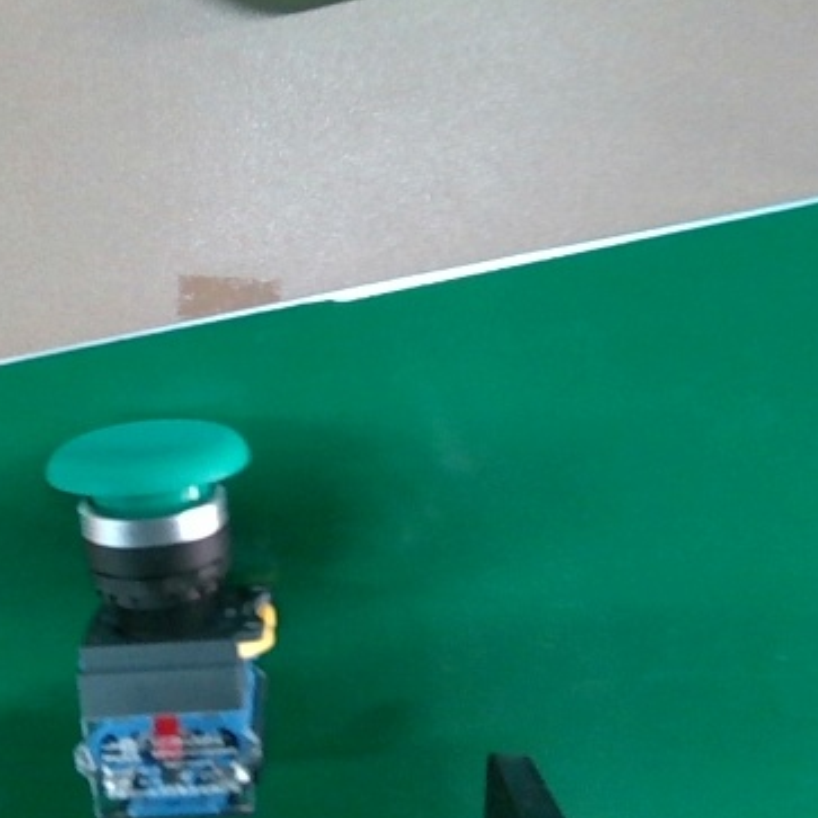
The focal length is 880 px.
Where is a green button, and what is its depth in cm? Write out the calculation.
Location: (140, 467)
Edges: (48, 468), (239, 468)
Size in pixels = 239 - 48 = 191 px
Real size ≈ 4.0 cm
Depth = focal length × real size / size in pixels = 880 × 4.0 / 191 = 18.4 cm
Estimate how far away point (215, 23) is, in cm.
24.3
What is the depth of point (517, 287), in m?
0.183
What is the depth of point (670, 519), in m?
0.190
